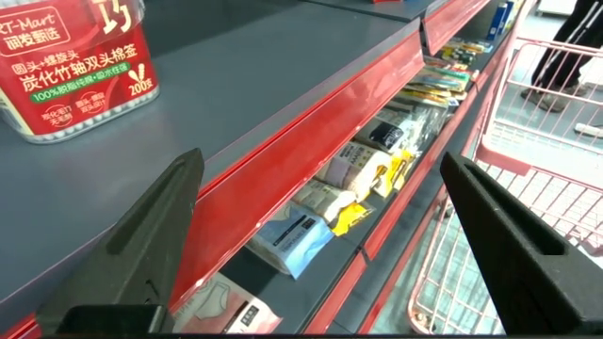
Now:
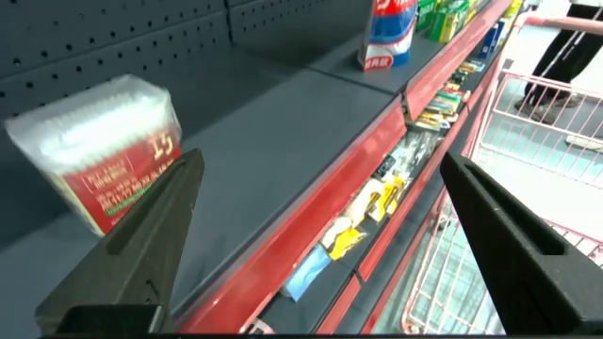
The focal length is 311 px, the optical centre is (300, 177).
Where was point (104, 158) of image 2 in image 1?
[18, 3]
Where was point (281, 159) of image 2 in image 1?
[276, 71]
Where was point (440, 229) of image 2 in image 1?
[447, 216]
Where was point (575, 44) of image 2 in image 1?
[587, 28]
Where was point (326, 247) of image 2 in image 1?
[328, 221]
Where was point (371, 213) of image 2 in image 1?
[377, 188]
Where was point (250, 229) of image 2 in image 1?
[233, 133]
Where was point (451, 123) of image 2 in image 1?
[460, 101]
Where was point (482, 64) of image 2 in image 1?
[490, 45]
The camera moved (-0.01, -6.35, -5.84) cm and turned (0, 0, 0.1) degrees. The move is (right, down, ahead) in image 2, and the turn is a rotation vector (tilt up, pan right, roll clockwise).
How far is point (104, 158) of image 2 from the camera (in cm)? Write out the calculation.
Same point in image 1: (18, 3)
Lens distortion: small
Corrected for the turn = (18, 3) rotated by (0, 0, -0.1) degrees = (18, 3)
Parallax in y = 3 − 158 = -155 px
Pixels from centre = 3 − 177 = -174 px
Depth = (focal length × move down − pixels from centre × move ahead) / parallax = (311 × (-6.35) − (-174) × (-5.84)) / (-155) = (-1974.85 − 1016.16) / (-155) = -2991.01 / (-155) = 19.3 cm
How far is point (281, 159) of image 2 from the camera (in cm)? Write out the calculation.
Same point in image 1: (276, 71)
Lens distortion: small
Corrected for the turn = (276, 71) rotated by (0, 0, -0.1) degrees = (276, 71)
Parallax in y = 71 − 159 = -88 px
Pixels from centre = 71 − 177 = -106 px
Depth = (focal length × move down − pixels from centre × move ahead) / parallax = (311 × (-6.35) − (-106) × (-5.84)) / (-88) = (-1974.85 − 619.04) / (-88) = -2593.89 / (-88) = 29.5 cm
